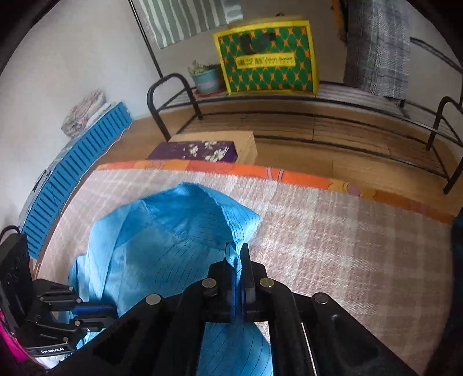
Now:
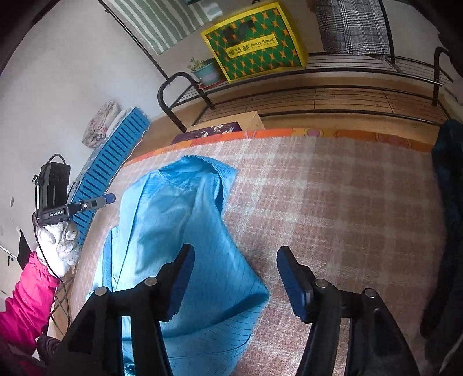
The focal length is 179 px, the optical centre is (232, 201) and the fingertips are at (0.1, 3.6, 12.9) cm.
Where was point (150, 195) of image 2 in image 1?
[131, 235]
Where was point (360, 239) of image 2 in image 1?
[397, 322]
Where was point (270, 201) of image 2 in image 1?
[310, 282]
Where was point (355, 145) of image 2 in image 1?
[394, 213]
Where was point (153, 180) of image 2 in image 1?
[135, 215]
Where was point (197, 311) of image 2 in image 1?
out of view
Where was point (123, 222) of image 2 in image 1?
[96, 262]
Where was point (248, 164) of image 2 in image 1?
[277, 221]
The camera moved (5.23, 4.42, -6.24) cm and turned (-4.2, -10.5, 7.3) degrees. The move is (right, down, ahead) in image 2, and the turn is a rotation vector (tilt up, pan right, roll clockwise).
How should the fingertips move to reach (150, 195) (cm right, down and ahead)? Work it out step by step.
Match in image 1: (131, 235)
Lens distortion: too large to triangulate
Depth by eye ~ 24.7 cm
Right of the camera ~ -12.3 cm
Down from the camera ~ -0.8 cm
Offset = (right, down, depth) - fingertips = (-12.3, -0.8, 24.7) - (0.1, 3.6, 12.9) = (-12.4, -4.4, 11.8) cm
Between the fingers? no
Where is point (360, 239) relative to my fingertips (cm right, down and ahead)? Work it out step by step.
Match in image 1: (397, 322)
Lens distortion: too large to triangulate
Depth by eye ~ 11.4 cm
Right of the camera ~ 10.1 cm
Down from the camera ~ 3.1 cm
Offset = (right, down, depth) - fingertips = (10.1, 3.1, 11.4) - (0.1, 3.6, 12.9) = (10.0, -0.5, -1.5) cm
Between the fingers? no
